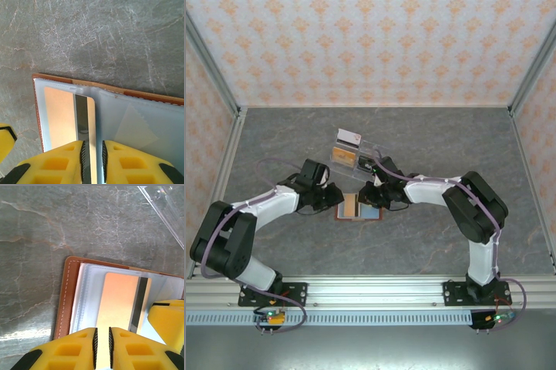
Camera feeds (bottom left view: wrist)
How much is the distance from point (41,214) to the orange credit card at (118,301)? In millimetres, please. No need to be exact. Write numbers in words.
Eighty-nine millimetres
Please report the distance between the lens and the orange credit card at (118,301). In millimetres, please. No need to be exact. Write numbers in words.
One hundred thirty-one millimetres
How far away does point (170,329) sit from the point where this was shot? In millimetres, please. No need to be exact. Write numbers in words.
One hundred fourteen millimetres
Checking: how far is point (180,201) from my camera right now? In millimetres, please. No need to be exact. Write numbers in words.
One hundred fifty-four millimetres
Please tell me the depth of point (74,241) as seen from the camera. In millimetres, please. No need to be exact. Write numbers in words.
One hundred eleven millimetres
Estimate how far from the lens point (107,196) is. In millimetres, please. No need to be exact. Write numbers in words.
One hundred sixteen millimetres
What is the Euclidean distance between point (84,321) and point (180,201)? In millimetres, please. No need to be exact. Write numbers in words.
One hundred fifty-six millimetres
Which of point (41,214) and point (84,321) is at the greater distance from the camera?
Point (84,321)
